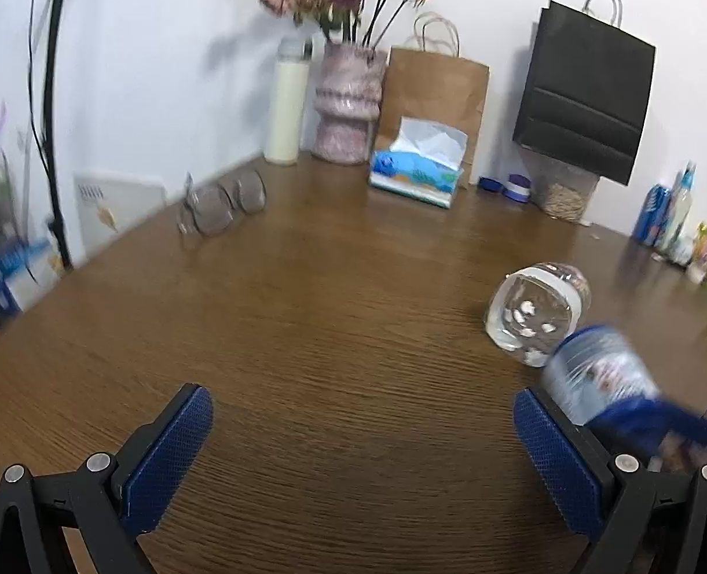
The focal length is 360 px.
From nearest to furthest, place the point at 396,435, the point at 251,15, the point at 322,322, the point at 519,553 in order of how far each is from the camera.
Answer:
the point at 519,553, the point at 396,435, the point at 322,322, the point at 251,15

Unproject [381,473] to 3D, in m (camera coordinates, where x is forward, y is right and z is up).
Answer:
(0.160, 0.014, -0.093)

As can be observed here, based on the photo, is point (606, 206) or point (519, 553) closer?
point (519, 553)

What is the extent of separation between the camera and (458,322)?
28.2 cm

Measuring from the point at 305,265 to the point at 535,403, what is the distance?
9.90 inches

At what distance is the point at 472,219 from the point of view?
0.521 meters

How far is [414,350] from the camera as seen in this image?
244mm

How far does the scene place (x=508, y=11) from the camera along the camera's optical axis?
539 mm

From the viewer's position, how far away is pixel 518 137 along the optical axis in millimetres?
608

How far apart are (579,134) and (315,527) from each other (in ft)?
2.408

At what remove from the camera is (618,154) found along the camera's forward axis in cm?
53.1

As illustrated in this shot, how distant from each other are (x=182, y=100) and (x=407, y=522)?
3.147 feet

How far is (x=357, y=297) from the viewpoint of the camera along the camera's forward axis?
0.949 ft

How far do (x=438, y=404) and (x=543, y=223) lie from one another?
0.542 metres

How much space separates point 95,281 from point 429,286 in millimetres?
296

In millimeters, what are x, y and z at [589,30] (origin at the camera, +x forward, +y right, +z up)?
(434, 449, 490)

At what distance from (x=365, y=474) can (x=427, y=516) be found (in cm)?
3.8

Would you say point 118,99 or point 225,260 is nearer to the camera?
point 225,260

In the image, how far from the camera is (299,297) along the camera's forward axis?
27.5 centimetres

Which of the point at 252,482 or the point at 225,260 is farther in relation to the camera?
the point at 225,260

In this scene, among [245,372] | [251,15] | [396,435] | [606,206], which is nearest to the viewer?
[396,435]

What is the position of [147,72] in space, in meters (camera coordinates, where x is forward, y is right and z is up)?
(0.707, -0.554, 0.568)

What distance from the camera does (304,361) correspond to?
0.717 ft
